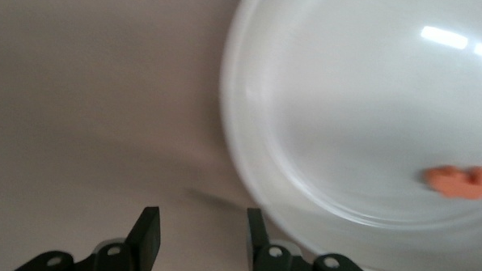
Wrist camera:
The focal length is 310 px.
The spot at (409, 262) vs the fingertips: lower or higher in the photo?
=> Lower
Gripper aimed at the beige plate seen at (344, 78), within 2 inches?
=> No
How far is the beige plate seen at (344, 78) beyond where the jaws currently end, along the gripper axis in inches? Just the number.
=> 0.3
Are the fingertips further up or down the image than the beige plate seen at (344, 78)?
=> Down
